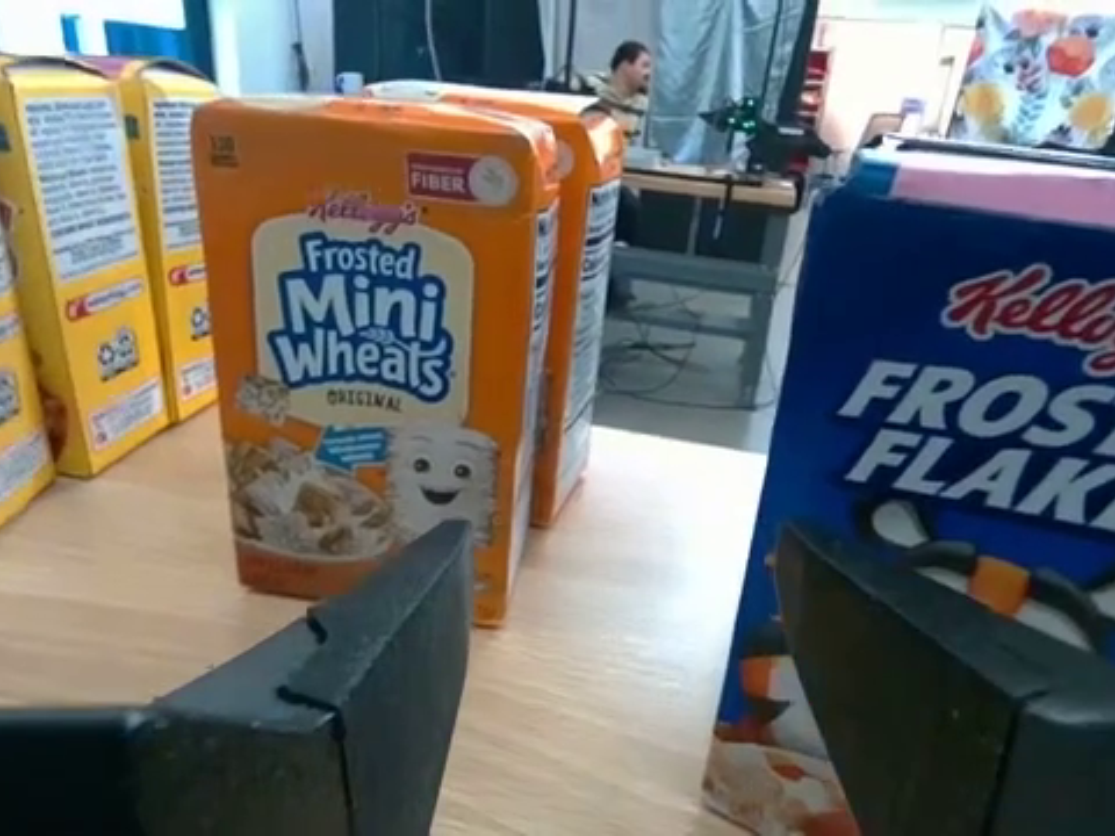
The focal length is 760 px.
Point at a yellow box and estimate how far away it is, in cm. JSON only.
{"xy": [49, 101], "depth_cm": 20.5}
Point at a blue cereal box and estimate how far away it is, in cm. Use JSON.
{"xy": [1030, 440], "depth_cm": 10.0}
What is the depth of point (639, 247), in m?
3.009
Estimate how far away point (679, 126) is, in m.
3.833
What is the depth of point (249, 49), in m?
4.850
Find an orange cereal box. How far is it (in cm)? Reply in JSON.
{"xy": [586, 131], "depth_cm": 19.5}
